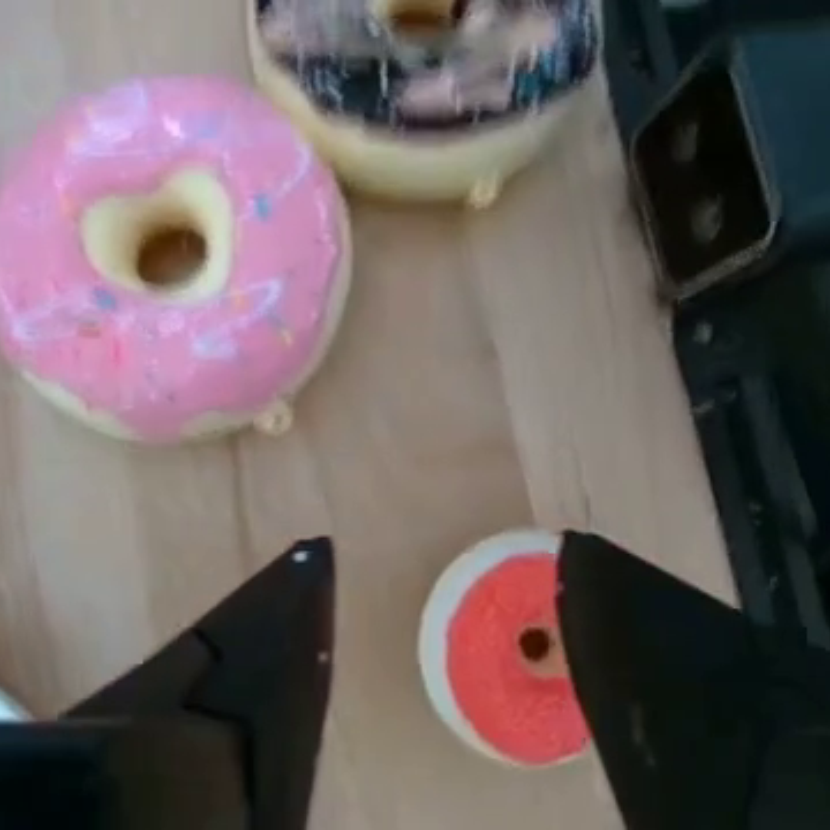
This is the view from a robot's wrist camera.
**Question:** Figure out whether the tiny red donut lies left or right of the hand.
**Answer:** Right.

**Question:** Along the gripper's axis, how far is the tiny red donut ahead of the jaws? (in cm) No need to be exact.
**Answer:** 3 centimeters.

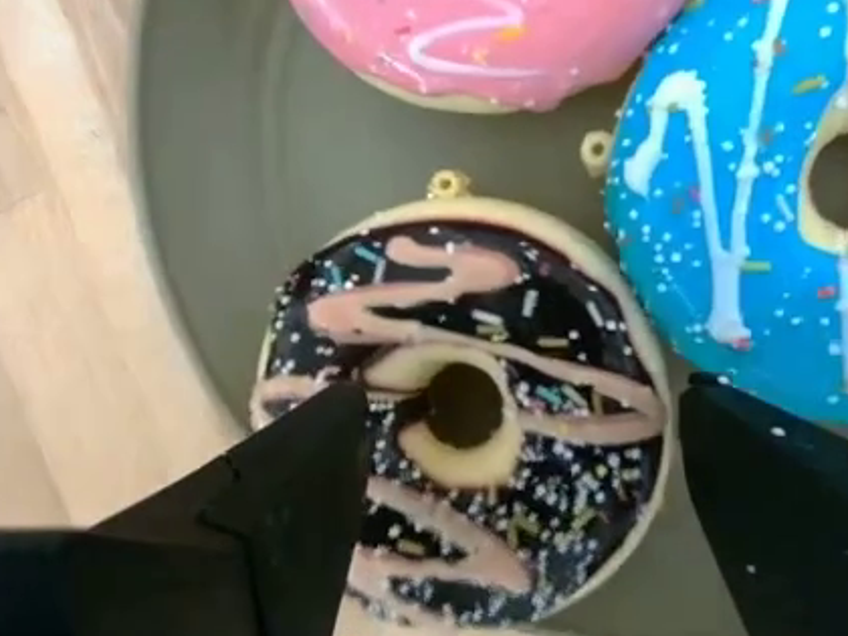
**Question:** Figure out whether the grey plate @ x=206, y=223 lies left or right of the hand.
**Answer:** Left.

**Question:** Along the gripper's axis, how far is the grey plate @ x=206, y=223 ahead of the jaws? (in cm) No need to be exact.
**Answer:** 5 centimeters.

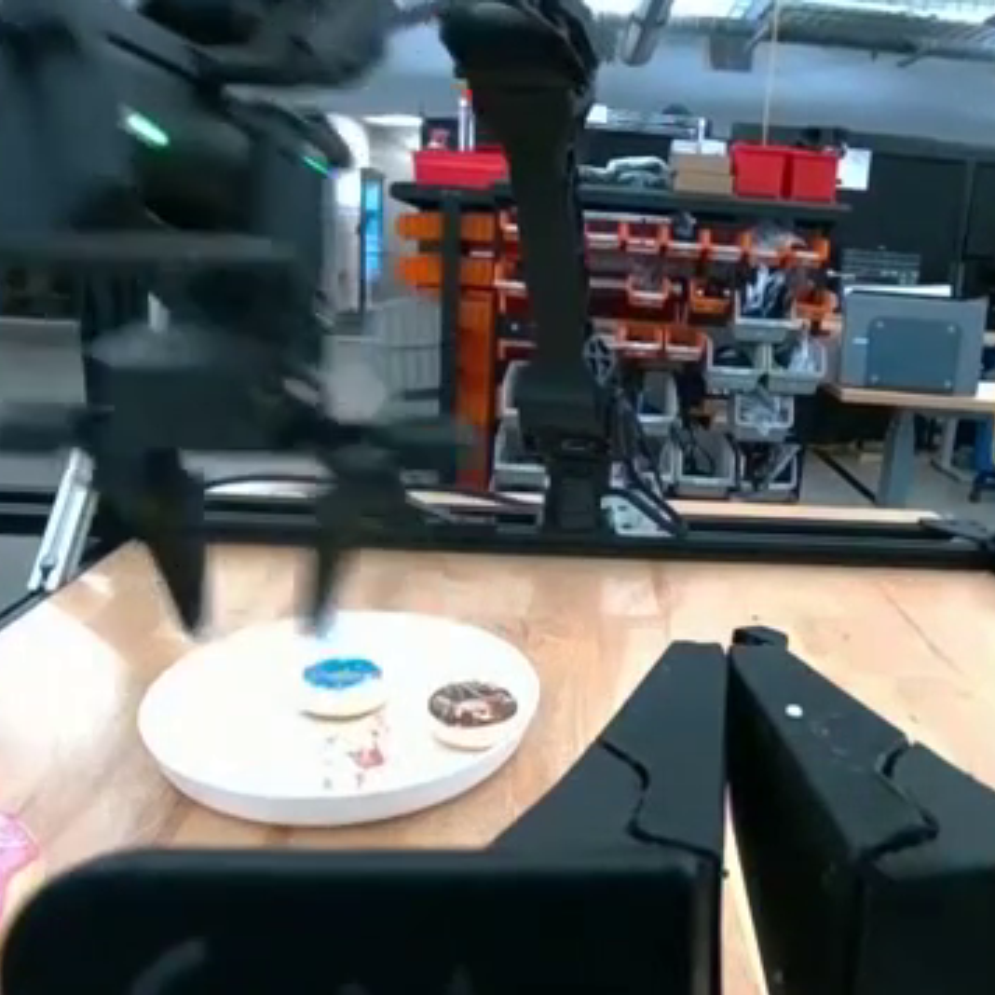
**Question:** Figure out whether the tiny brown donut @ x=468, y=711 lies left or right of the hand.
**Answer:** Left.

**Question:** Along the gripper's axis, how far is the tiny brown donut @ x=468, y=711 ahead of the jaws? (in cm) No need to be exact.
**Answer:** 30 centimeters.

